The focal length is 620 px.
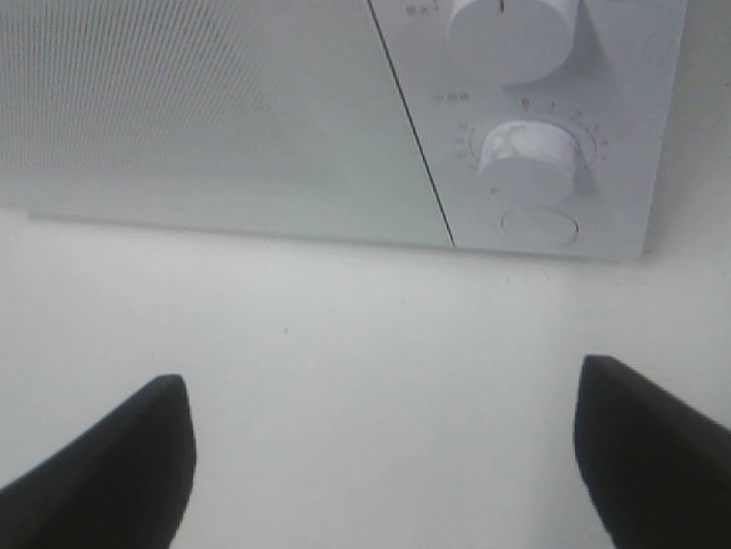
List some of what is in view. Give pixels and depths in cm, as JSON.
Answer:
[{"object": "oval button", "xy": [542, 226], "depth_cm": 28.5}]

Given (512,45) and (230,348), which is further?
(230,348)

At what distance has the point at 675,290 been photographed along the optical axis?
32.5 cm

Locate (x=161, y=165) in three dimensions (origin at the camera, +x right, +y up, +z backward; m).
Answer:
(-0.110, 0.059, -0.335)

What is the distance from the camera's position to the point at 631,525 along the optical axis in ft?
0.322

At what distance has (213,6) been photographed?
0.220 meters

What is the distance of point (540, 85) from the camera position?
21.0 cm

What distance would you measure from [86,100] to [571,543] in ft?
0.988

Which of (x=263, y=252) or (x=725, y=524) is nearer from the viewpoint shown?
(x=725, y=524)

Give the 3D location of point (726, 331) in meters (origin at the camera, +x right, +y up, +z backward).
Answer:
(0.177, -0.028, -0.309)

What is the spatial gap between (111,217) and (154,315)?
79mm

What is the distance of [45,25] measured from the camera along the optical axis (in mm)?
256

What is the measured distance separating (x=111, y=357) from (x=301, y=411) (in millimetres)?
134

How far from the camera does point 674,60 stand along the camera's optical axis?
0.620 ft

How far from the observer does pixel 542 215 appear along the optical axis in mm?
277

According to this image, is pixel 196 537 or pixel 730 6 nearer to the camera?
pixel 196 537

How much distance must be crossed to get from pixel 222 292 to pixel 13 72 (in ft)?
0.535

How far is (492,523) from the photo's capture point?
29.2cm
